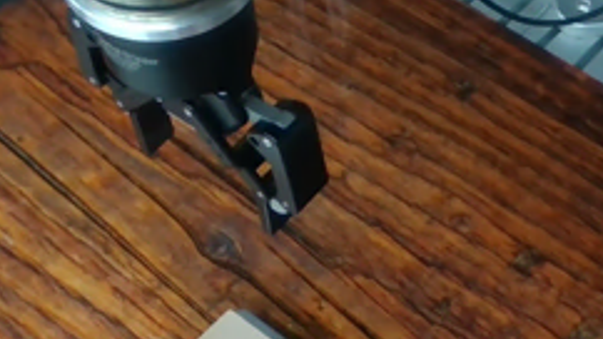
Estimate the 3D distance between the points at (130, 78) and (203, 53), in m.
0.039
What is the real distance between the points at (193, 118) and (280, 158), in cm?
5.0
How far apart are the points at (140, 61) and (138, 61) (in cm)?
0.1
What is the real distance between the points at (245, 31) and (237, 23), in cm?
0.9
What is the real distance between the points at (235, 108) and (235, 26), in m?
0.045
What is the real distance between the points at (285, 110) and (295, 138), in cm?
1.4
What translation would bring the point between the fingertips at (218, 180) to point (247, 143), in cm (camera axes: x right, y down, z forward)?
2.8, -1.3, -6.8
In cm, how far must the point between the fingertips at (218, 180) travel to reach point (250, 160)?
7.5
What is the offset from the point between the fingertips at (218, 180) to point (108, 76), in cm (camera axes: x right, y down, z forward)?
-5.4, -5.4, -2.8
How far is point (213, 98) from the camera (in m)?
0.548
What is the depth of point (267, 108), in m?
0.545
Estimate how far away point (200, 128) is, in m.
0.563
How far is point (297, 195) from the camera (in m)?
0.572
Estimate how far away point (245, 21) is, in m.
0.522
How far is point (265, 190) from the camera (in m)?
0.584
